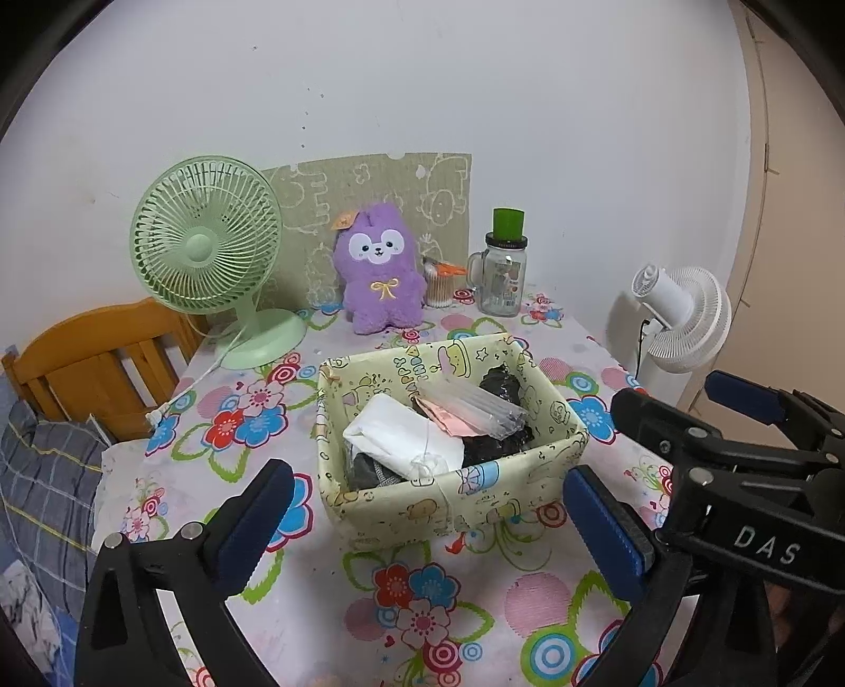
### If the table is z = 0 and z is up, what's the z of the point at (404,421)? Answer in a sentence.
Measured up from the table, the point at (404,421) is at 9.1 centimetres.

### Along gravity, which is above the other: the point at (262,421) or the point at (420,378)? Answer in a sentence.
The one that's higher is the point at (420,378).

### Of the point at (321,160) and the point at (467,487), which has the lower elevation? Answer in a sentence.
Of the point at (321,160) and the point at (467,487), the point at (467,487) is lower.

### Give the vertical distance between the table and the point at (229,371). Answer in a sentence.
Measured up from the table, the point at (229,371) is at 0.0 centimetres.

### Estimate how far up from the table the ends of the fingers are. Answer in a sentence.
To bring its tips level with the table, the hand must descend 16.1 centimetres.

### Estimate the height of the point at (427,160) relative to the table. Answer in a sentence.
The point at (427,160) is 26.4 centimetres above the table.

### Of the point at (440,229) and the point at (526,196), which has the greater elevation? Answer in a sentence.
The one that's higher is the point at (526,196).

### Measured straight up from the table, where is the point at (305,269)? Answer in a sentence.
The point at (305,269) is 7.9 centimetres above the table.

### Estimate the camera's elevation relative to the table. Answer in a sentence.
The camera is 26.8 centimetres above the table.

